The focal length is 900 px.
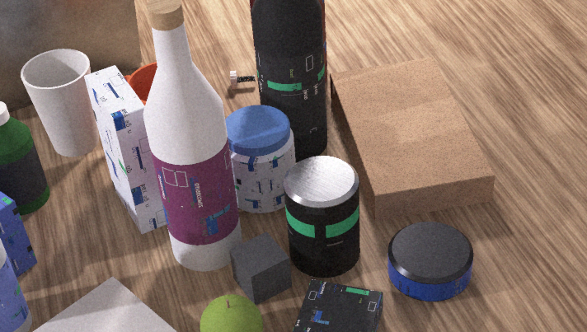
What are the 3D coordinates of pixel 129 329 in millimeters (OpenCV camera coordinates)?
(-158, 158, 865)

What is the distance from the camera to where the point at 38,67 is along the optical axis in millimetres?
1069

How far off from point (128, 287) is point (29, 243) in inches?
4.59

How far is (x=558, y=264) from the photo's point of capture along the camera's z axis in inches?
36.22

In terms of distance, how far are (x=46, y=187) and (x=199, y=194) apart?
25.6 cm

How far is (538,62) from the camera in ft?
3.878

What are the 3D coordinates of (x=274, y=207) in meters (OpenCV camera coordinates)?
(-0.021, 0.046, 0.991)

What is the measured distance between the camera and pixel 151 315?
2.877 feet

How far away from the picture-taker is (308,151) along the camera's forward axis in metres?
1.056

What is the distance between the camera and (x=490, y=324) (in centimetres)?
86.8

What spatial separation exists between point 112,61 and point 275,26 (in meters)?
0.339

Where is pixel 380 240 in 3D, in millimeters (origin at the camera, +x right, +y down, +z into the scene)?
(93, 79, 961)

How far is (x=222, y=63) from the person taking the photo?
1.225 metres

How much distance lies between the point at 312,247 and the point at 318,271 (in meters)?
0.035

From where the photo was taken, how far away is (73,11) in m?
1.100

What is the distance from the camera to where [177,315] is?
901mm
